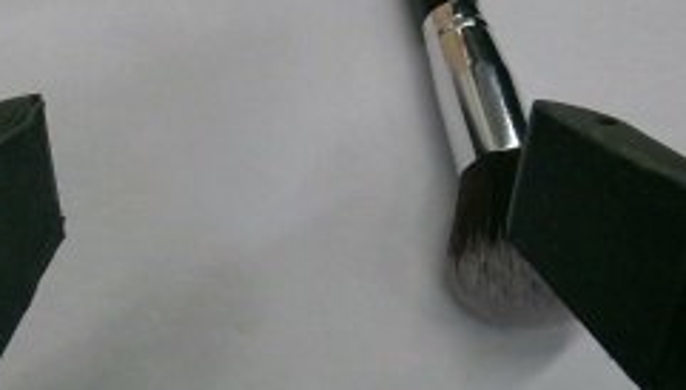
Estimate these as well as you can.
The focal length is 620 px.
Of the brush at (465, 95) and the spot at (92, 314), nearest the camera position is the spot at (92, 314).
Of the spot at (493, 365) and the spot at (109, 24), nearest the camera position is the spot at (493, 365).
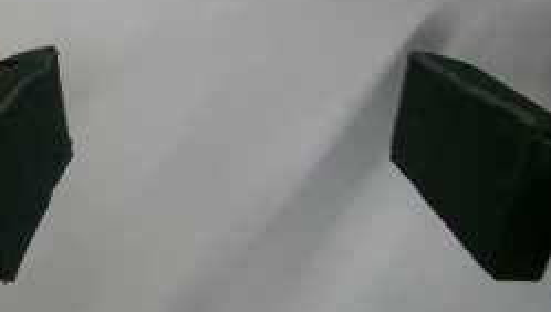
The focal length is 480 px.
Of the spot at (120, 38) and the spot at (341, 268), nearest the camera position is the spot at (341, 268).
Of the spot at (182, 293) and the spot at (388, 160), nearest the camera position is the spot at (182, 293).
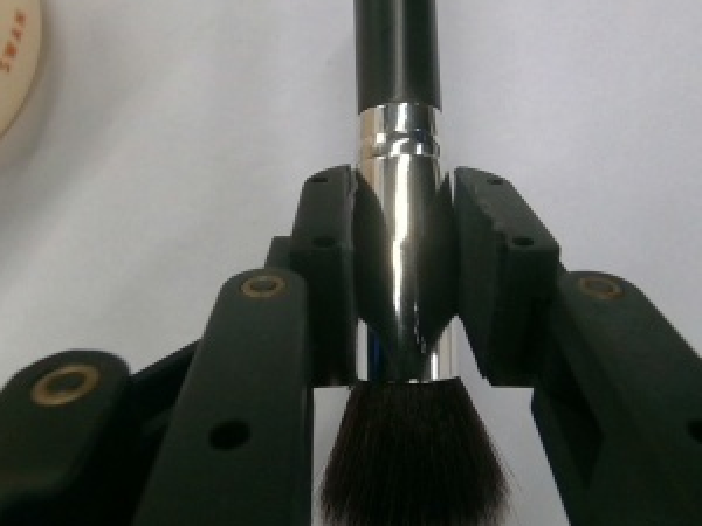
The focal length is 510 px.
Of the spot at (160, 31) and the makeup brush at (401, 248), nearest the camera position is the makeup brush at (401, 248).
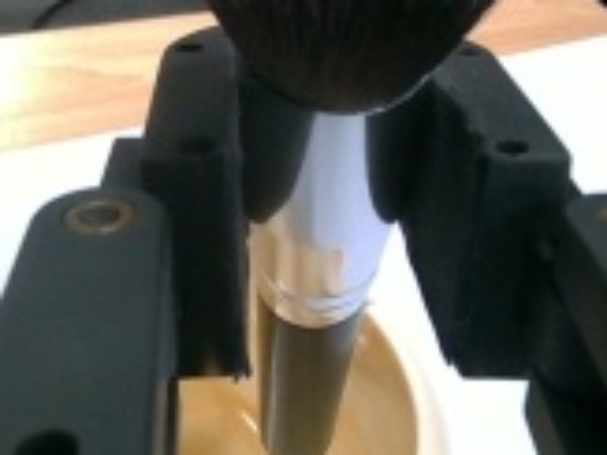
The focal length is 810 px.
Of the spot at (288, 337) and the spot at (135, 16), nearest the camera position is the spot at (288, 337).
